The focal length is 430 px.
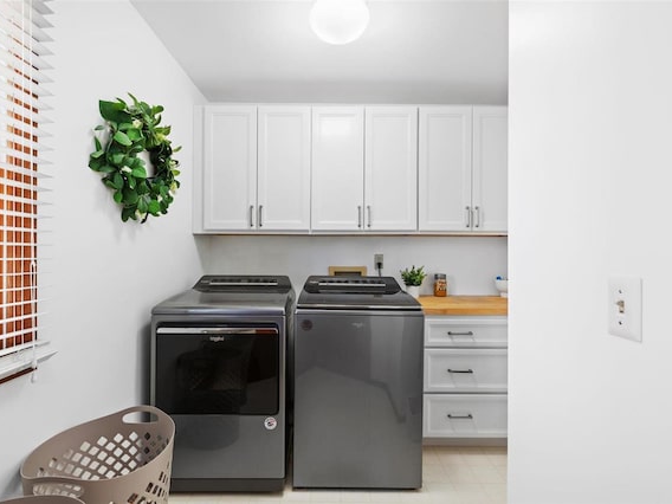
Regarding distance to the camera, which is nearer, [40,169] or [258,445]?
[40,169]

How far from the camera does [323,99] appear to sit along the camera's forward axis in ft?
9.51

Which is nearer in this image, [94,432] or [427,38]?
[94,432]

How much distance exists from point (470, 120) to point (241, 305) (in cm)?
193

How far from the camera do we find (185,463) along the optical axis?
2089 mm

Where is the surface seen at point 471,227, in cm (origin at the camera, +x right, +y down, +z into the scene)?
(91, -16, 288)

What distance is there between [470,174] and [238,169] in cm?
155

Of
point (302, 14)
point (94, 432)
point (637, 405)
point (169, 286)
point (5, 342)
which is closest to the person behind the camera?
point (637, 405)

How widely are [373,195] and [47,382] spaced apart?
2.07 metres

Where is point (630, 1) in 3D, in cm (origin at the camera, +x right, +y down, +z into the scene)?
(45, -39, 67)

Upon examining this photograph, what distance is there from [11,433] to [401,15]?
2.08 meters

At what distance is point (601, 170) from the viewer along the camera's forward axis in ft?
2.42

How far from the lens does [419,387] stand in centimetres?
218

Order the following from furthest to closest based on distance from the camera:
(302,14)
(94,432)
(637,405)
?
(302,14) → (94,432) → (637,405)

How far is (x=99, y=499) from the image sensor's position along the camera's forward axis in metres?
1.09

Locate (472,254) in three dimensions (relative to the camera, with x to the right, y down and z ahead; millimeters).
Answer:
(1018, 22, 3212)

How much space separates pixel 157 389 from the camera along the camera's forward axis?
2.05 meters

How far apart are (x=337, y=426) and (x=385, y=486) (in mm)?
381

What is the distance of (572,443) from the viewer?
2.67ft

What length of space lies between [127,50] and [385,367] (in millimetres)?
1881

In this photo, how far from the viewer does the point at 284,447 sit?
6.94 feet

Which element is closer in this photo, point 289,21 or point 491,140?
point 289,21

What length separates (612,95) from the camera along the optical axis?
710 millimetres
